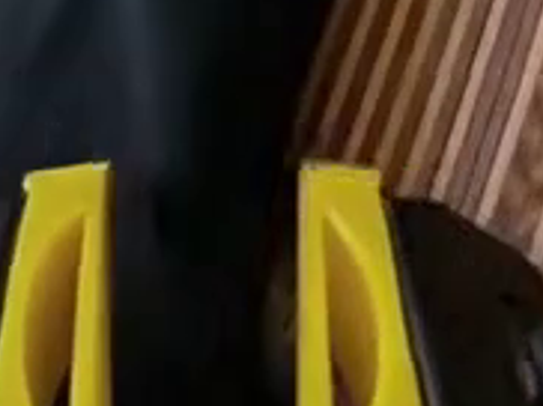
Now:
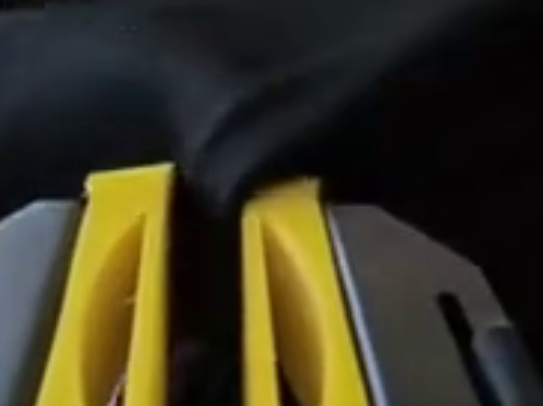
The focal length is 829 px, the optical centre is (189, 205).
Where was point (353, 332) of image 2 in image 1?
moved
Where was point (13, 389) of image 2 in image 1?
moved
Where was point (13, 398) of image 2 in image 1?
moved
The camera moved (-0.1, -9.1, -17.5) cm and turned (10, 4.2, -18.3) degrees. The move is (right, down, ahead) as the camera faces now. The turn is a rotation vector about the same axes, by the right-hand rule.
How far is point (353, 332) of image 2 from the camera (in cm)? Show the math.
Match in image 1: it moved, so can't triangulate
Depth by eye ≈ 9.2 cm
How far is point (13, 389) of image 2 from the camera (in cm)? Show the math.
Match in image 1: it moved, so can't triangulate
Depth by eye ≈ 8.3 cm
